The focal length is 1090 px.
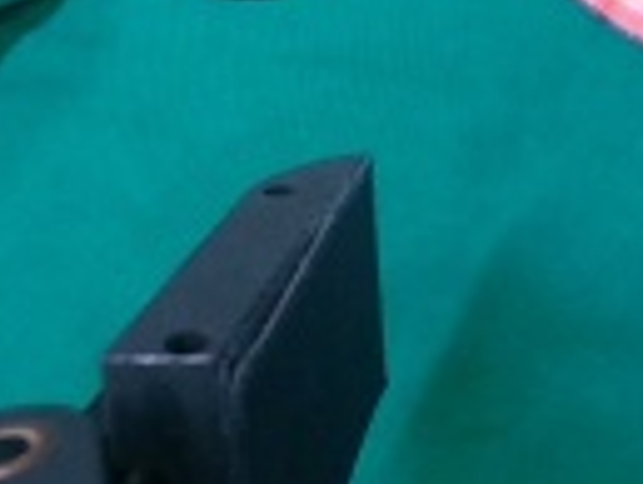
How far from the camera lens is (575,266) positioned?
0.114m

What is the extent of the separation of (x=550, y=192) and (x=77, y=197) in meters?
0.060

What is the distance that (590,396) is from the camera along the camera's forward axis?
0.109 meters

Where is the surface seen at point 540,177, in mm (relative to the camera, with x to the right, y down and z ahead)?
(24, -7, 120)

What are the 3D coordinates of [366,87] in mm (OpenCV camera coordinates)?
(6, -19, 132)

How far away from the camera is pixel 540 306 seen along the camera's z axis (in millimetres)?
115

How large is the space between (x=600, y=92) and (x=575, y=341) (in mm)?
29

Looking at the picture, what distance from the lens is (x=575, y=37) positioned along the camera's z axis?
123 millimetres

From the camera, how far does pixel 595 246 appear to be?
11.4 cm

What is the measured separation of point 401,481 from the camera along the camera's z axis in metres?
0.107

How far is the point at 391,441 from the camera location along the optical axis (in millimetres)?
108

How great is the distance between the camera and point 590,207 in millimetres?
116

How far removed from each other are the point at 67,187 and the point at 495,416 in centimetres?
6.5

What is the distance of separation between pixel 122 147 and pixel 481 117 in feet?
0.153

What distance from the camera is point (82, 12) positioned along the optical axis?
0.507ft

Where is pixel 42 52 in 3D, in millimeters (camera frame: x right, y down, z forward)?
(-35, -25, 155)
